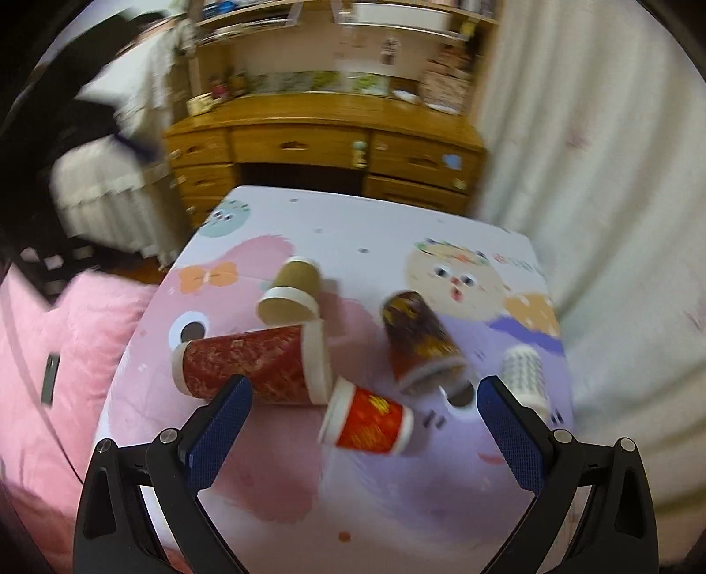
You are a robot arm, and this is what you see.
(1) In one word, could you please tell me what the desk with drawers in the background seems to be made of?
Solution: Wood.
(2) Give me the direct distance from the dark brown patterned cup at column 419, row 342 to the cartoon-print table at column 309, row 477. Measure in centimetres. Roughly is fine. Leave out the unit.
Solution: 19
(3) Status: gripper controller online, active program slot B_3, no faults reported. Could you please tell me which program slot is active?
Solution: The active slot is B_3.
(4) From where this photo was taken, how far away is the cartoon-print table at column 309, row 477 in centimetres? Roughly is fine. Leave out the unit.
Solution: 24
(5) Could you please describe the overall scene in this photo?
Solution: Several paper cups in different colours and patterns are scattered over a tabletop decorated with pastel cartoon characters, and two dark gripper fingers reach in from the bottom. Behind it stands a desk with drawers and shelves above. A pale curtain hangs on the right, and soft pink fabric is visible on the left.
(6) How much distance lies between the surface at column 307, row 318 and the surface at column 576, row 378, point to point in centimetres? Roughly is fine. Leave out the unit.
Solution: 41
